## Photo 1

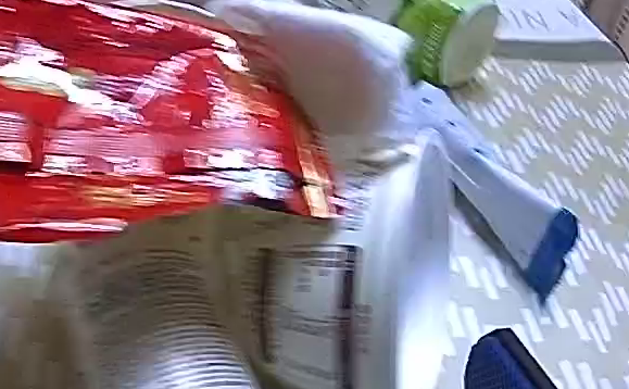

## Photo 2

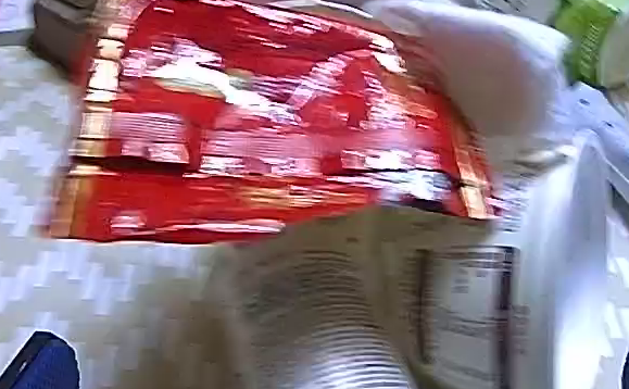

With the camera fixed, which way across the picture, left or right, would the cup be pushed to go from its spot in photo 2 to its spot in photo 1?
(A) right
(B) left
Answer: B
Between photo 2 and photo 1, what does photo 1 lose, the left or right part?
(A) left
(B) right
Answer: A
